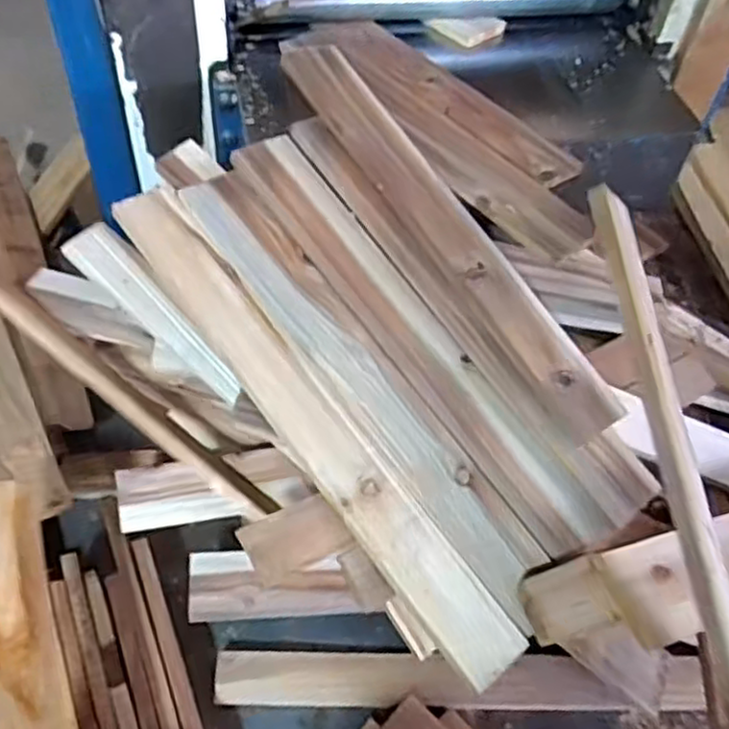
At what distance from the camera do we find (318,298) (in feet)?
2.21

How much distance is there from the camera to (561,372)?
669 millimetres

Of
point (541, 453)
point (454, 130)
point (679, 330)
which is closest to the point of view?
point (541, 453)

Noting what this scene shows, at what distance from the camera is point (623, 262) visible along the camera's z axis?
0.55m

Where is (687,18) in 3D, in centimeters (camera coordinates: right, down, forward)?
(40.5, -43.4, 89.7)

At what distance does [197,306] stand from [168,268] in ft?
0.15

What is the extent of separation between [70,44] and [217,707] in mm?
706

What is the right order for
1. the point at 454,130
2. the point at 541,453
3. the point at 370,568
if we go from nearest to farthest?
the point at 370,568, the point at 541,453, the point at 454,130

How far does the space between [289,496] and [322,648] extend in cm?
14.9

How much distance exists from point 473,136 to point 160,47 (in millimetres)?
364

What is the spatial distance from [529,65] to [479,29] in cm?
7.9

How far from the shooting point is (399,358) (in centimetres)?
66.9

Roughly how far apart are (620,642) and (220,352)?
1.490 ft

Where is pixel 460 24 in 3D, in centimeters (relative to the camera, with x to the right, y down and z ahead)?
(12.1, -43.1, 89.9)

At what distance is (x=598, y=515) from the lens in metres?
0.65

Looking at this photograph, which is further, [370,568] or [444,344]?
[444,344]

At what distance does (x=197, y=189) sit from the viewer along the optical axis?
0.69 metres

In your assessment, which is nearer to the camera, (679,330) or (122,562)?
(122,562)

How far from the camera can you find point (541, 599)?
571mm

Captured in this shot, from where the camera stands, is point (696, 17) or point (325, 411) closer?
point (325, 411)

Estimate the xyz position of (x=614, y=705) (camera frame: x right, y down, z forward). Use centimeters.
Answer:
(23.7, 32.4, 69.7)

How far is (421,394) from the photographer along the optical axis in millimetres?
658

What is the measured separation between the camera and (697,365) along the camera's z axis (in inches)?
32.23
